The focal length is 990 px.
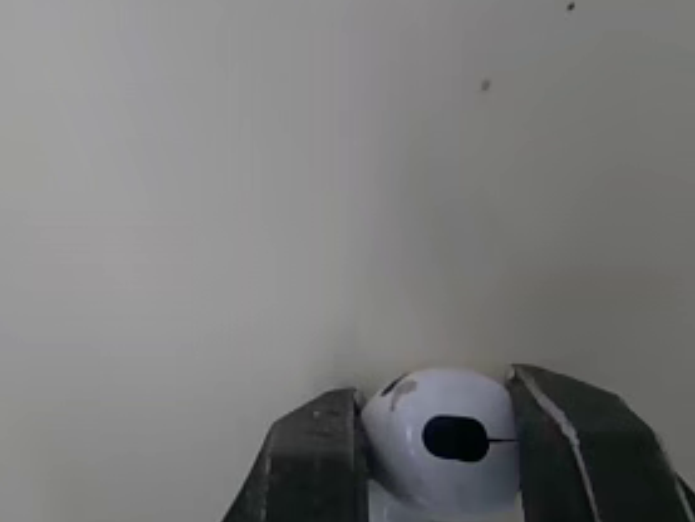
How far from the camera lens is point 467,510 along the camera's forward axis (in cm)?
9.4

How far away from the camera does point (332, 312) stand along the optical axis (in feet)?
0.350

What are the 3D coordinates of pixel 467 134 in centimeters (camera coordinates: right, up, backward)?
(1.3, 1.3, -10.3)

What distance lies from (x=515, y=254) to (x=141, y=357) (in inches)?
1.67

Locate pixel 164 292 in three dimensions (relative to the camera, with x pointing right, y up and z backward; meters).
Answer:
(-0.020, -0.003, -0.105)

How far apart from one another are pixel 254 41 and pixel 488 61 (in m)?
0.024

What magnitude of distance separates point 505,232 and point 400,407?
0.024 metres

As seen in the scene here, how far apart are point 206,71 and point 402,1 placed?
0.069 feet

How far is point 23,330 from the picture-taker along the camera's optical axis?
10.6 centimetres

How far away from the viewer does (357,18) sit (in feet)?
0.330

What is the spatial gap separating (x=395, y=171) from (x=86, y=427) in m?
0.044

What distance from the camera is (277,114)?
102 mm

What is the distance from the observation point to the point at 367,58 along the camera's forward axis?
0.333 ft

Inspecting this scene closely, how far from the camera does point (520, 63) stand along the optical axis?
0.335ft

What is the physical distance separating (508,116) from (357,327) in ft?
0.091

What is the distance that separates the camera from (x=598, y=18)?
0.332 feet

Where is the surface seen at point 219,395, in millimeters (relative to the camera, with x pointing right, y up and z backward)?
(-14, -15, -108)

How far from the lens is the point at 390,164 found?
10.4cm
